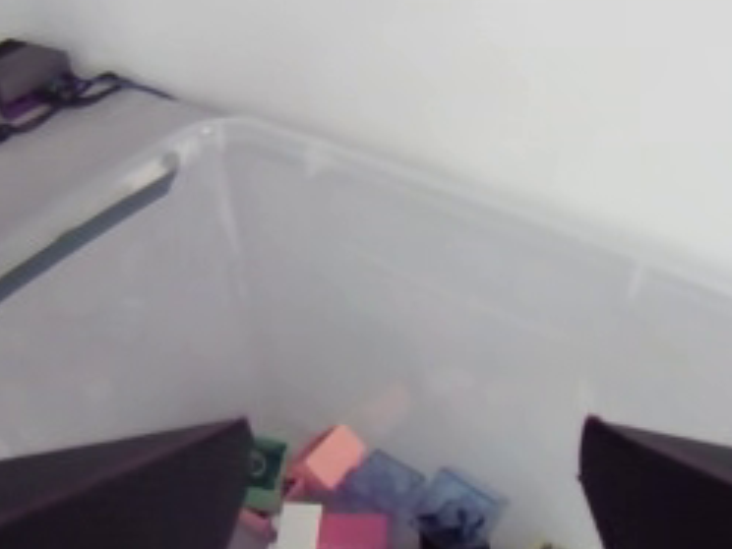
Which one is more distant from the lens: the spot at (335, 193) or the spot at (450, 28)?
Answer: the spot at (450, 28)
Please compare the spot at (482, 104) and the spot at (211, 39) and say which is nearer to the camera.
Answer: the spot at (482, 104)
The spot at (523, 202): more than 40 centimetres from the lens or not?
Answer: yes
What's the camera depth reading for the spot at (532, 69)?
Answer: approx. 47.2 centimetres
Report the point-to-point distance between the spot at (450, 28) and the spot at (482, 104).
Answer: approx. 6.8 centimetres
what is distance of the spot at (45, 252) to the camera
Answer: approx. 26.4 centimetres
